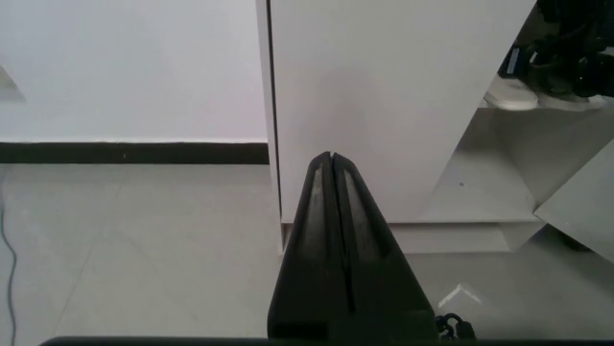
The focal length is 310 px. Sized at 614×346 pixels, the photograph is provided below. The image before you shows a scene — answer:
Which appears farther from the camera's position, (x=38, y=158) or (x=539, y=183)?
(x=38, y=158)

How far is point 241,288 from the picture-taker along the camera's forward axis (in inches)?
26.07

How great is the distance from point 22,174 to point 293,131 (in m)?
0.816

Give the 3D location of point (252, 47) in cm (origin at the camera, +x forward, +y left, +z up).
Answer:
(62.2, 10.0, 25.8)

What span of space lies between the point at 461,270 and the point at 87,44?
92.5 cm

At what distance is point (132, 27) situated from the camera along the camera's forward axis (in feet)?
1.945

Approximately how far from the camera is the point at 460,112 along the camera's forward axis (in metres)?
0.407

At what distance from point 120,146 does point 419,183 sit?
28.27 inches

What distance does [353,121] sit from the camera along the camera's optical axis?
16.22 inches

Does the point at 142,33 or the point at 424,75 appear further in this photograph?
the point at 142,33

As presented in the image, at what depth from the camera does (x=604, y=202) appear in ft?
1.684

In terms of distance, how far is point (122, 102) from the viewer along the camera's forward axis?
71.2 centimetres

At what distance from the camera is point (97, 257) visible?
691mm

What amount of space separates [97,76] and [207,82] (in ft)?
0.762

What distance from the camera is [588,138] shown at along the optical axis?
20.09 inches

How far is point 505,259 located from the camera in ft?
2.386

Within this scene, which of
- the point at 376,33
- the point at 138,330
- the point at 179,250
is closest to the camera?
the point at 376,33

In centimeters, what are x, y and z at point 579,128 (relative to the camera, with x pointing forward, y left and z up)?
(52.6, -47.4, 8.4)

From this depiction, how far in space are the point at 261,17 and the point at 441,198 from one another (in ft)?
1.649

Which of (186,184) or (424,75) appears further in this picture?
(186,184)

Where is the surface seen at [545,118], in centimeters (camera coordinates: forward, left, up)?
(60.0, -47.2, 11.5)

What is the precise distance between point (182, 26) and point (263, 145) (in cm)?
31.9

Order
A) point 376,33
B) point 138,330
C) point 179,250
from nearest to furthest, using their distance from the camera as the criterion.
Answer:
point 376,33, point 138,330, point 179,250
